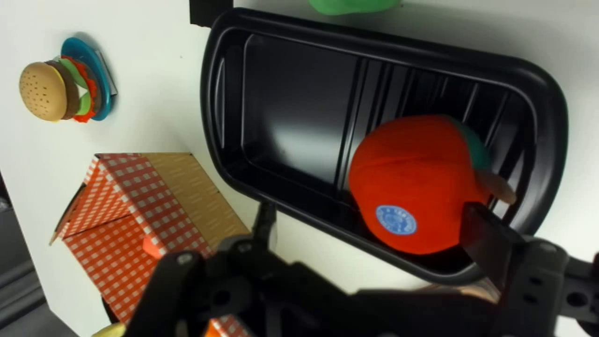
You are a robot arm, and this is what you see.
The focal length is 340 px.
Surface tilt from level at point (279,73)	2°
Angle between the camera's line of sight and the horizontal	50°
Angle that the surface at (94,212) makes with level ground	78°
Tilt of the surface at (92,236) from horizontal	80°
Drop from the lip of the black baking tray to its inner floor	2.9 cm
